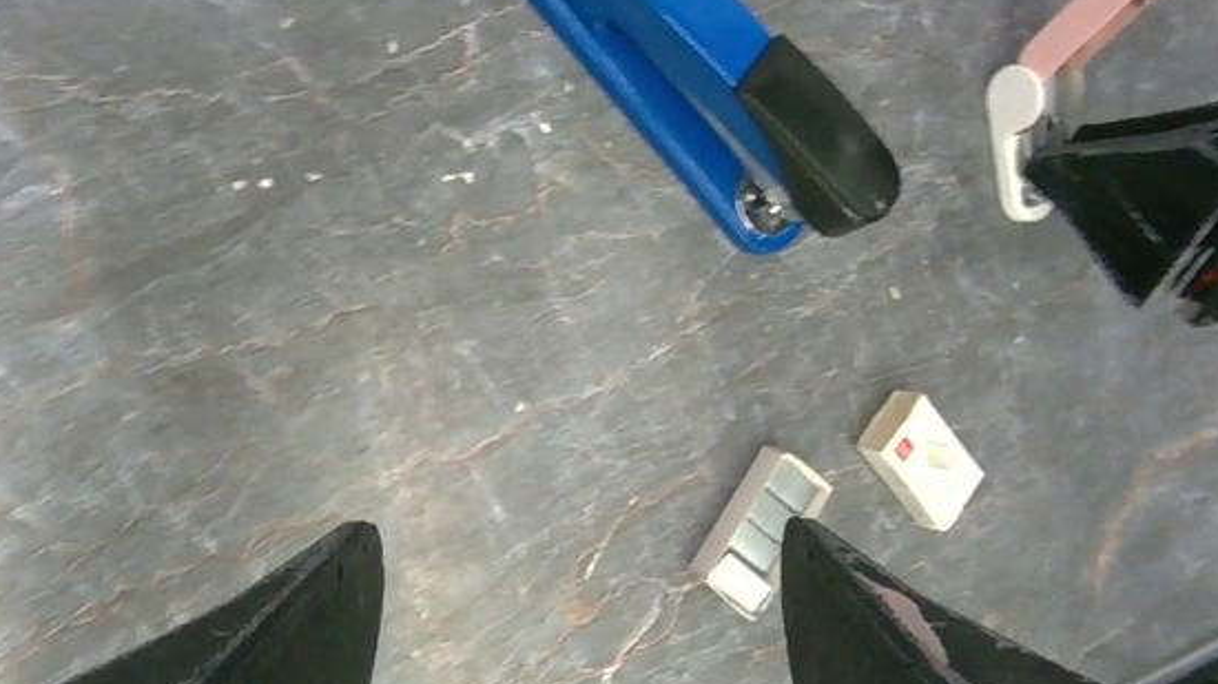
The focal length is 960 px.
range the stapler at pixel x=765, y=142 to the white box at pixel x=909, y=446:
14.8 cm
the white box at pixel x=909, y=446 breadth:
3.4 cm
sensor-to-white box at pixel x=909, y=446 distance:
37.8 cm
